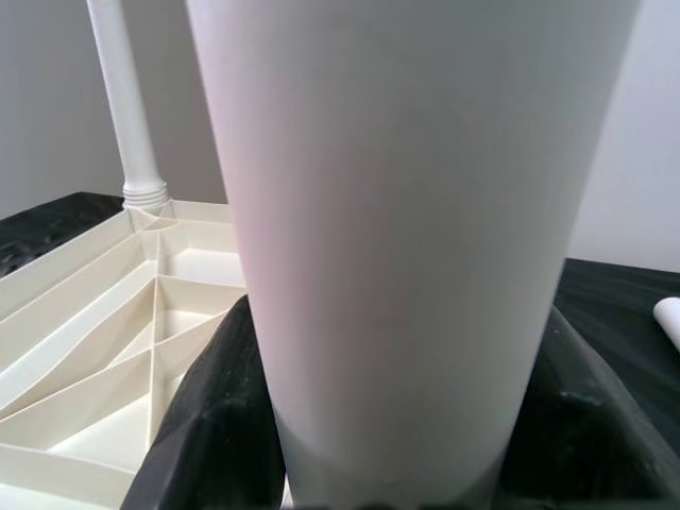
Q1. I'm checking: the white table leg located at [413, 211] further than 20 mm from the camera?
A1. yes

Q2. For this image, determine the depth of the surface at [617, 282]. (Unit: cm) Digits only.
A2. 40

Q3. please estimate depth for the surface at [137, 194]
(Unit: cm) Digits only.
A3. 45

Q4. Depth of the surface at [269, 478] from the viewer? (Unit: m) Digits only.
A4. 0.06

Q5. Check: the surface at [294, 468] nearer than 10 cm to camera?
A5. yes

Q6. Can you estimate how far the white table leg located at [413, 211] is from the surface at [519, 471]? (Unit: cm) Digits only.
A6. 4

